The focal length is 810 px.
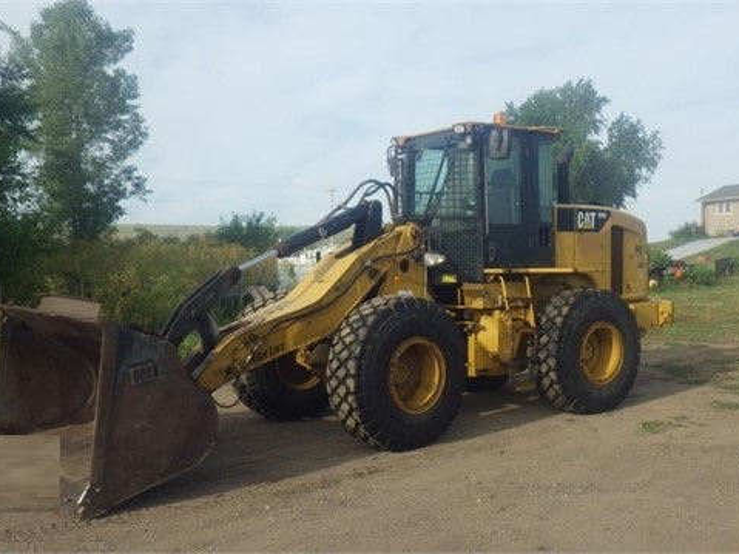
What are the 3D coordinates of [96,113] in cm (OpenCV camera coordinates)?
(-911, -546, 2707)

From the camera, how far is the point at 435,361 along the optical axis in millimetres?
6812

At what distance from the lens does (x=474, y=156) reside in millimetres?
7834

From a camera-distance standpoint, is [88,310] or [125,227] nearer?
[88,310]

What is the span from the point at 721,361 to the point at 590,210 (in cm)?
413

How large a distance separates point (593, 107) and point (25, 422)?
32194 millimetres

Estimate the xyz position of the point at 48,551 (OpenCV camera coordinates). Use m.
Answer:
(-1.74, 1.49, 4.40)

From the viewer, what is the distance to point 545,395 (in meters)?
7.90

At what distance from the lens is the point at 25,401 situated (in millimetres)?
6095

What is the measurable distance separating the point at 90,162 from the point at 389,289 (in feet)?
71.8

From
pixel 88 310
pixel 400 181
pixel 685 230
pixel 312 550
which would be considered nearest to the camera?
pixel 312 550

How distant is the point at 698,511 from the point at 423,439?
2.24 m

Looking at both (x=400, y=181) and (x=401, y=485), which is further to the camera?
(x=400, y=181)

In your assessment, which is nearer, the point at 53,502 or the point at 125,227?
the point at 53,502

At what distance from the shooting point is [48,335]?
615 centimetres

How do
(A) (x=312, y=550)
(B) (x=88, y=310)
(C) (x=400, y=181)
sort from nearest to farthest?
(A) (x=312, y=550), (B) (x=88, y=310), (C) (x=400, y=181)

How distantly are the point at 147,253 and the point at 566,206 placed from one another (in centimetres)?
1182

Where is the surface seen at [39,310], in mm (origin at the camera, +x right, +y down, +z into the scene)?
(-2253, 232, 5534)

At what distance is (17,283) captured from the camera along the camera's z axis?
48.2ft

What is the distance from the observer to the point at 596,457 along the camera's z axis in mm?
6330

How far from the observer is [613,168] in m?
34.5

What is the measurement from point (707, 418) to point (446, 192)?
3275 millimetres

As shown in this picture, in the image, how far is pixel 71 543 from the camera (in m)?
4.51
